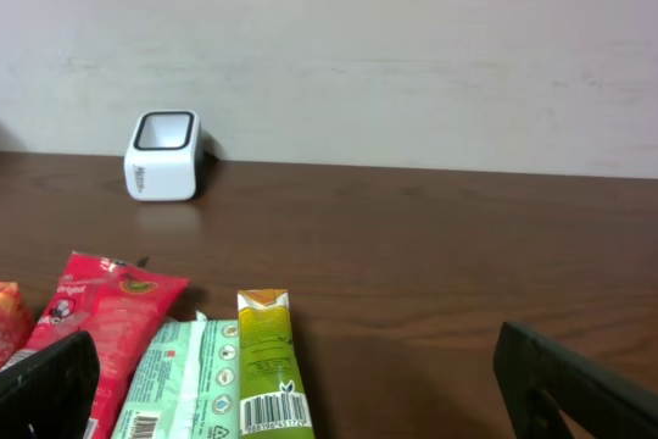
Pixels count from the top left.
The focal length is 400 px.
If the camera rolled a full turn around its lens axis, which side of the image would the green packet at (183, 394) be on, right or left? -> left
To get the green packet at (183, 394) closer to the gripper, should someone slide it right or left in the camera image? -> right
